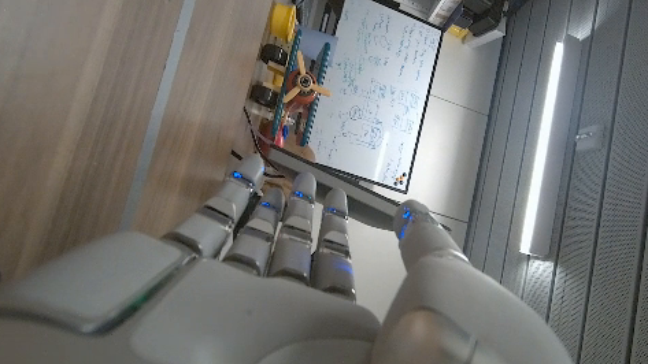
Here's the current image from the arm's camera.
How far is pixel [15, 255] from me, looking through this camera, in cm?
It's 15.9 centimetres away.
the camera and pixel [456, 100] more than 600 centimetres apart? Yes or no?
No
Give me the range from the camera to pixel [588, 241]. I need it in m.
Its depth is about 1.360 metres.
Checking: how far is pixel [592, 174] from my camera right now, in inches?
Roughly 56.2 inches.
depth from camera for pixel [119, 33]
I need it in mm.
197 millimetres from the camera.
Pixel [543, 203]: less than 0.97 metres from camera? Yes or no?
No
